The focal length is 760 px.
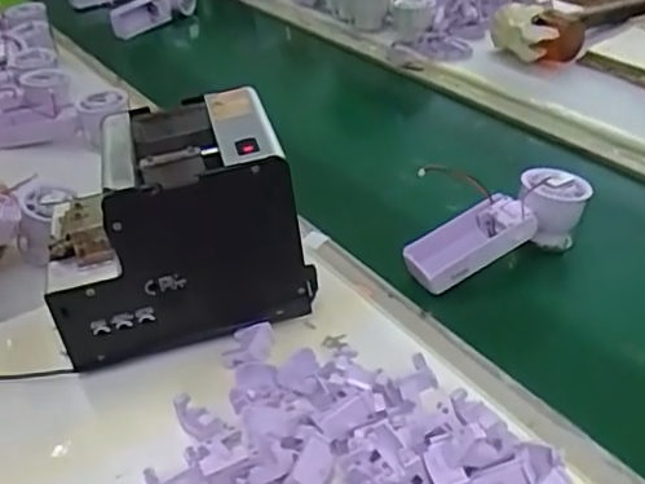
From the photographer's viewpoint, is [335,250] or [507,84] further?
[507,84]

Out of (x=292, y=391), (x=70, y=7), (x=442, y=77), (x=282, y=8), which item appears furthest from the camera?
(x=70, y=7)

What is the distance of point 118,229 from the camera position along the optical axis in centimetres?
49.9

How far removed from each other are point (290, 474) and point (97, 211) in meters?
0.236

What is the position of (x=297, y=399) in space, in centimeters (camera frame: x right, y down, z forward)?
(-1.7, 10.5, 50.7)

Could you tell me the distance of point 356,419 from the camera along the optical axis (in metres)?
0.457

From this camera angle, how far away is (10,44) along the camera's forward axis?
3.533 ft

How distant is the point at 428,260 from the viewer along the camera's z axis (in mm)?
646

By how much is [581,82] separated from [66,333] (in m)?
0.694

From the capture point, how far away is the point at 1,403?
1.799ft

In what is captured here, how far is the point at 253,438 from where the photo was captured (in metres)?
0.469

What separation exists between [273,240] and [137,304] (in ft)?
0.351

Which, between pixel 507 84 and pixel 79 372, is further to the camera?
pixel 507 84

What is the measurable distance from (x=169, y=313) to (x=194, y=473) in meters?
0.131

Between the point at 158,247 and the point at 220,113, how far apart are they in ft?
0.378

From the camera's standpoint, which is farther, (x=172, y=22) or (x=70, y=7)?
(x=70, y=7)

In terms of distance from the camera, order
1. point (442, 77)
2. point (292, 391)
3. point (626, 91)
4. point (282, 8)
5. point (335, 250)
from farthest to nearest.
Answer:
point (282, 8)
point (442, 77)
point (626, 91)
point (335, 250)
point (292, 391)

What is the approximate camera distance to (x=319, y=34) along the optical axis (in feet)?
3.894

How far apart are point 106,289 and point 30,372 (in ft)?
0.324

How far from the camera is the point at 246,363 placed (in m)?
0.528

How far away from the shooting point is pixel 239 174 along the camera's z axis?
1.639 ft

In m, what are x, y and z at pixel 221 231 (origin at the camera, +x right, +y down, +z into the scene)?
(-0.071, -0.008, 0.529)

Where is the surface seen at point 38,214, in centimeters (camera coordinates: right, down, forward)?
(-24.8, -2.4, 65.9)
